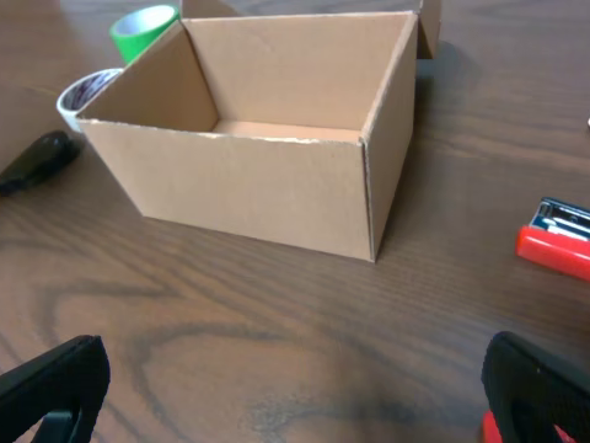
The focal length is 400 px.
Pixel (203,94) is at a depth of 36 centimeters.
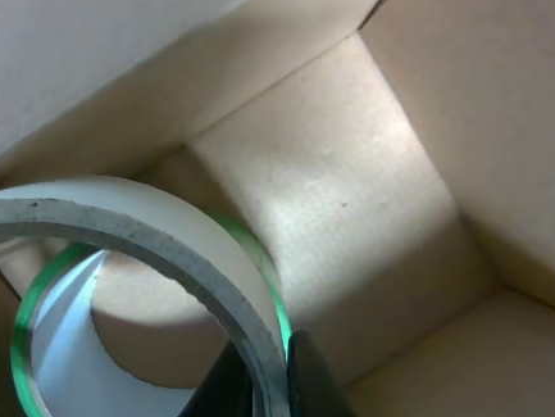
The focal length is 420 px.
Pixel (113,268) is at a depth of 17 centimeters.
